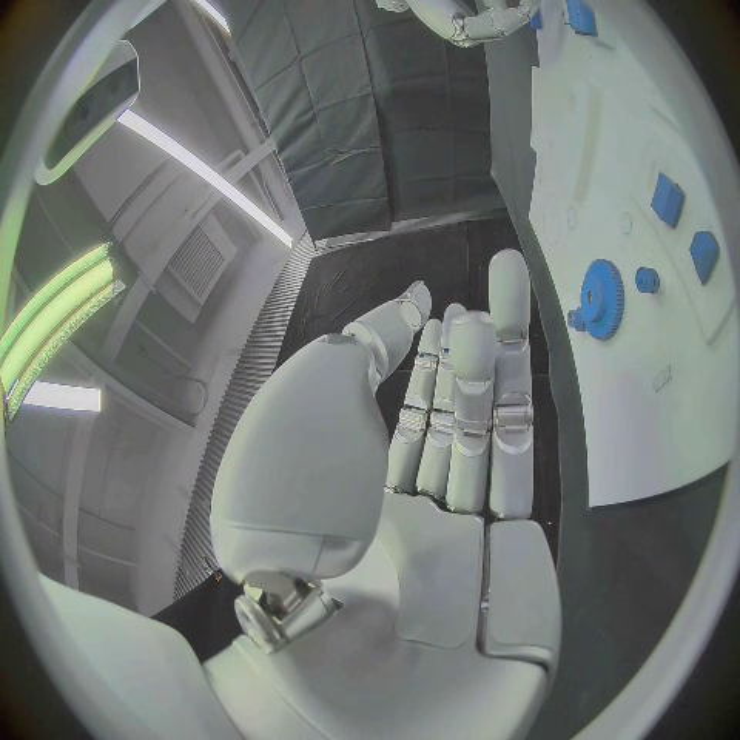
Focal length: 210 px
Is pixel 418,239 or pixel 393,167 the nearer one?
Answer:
pixel 393,167
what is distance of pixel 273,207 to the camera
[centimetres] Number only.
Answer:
244.2
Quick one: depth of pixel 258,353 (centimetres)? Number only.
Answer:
137.5
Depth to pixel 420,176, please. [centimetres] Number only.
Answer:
92.4
